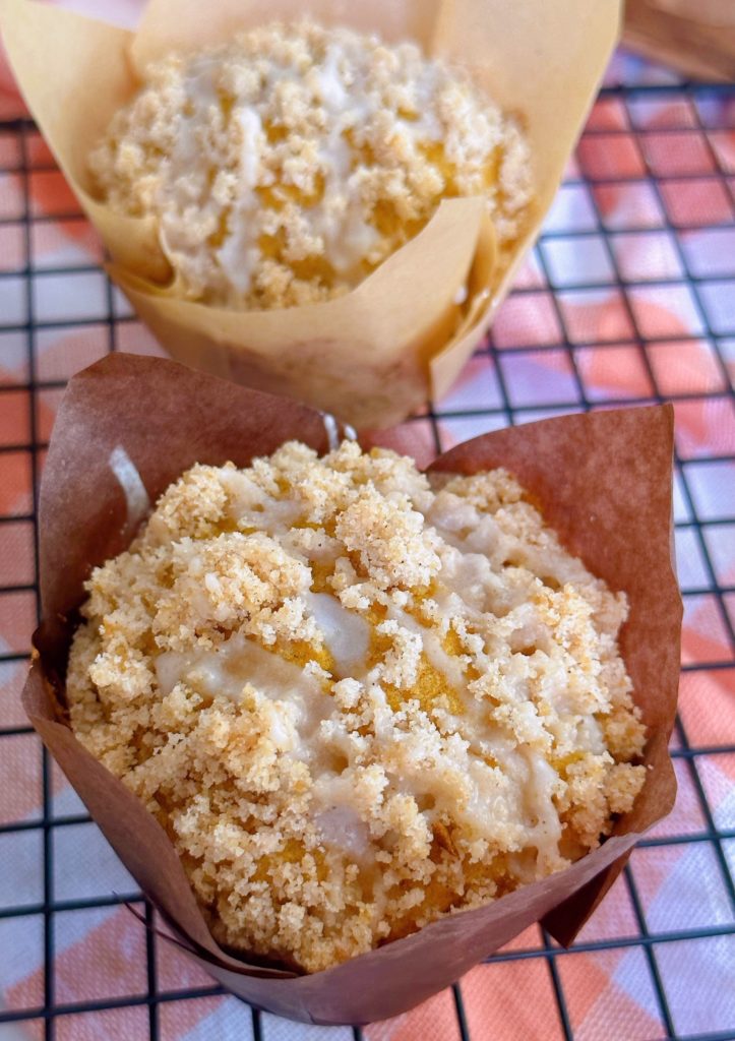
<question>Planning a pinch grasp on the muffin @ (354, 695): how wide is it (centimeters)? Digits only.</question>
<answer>7.8</answer>
